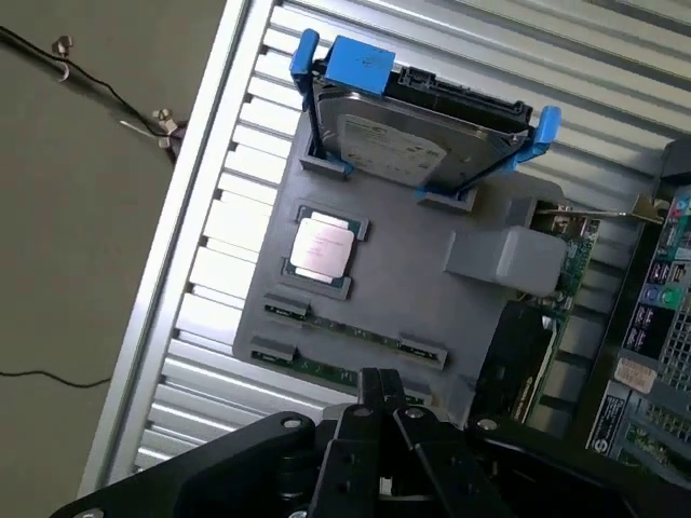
How wide do my fingers need to spread to hold the small square silver processor chip (m)? Round it.
Answer: 0.04m
What's the distance to the small square silver processor chip from the camera position (m)? Round it.
Answer: 0.32m
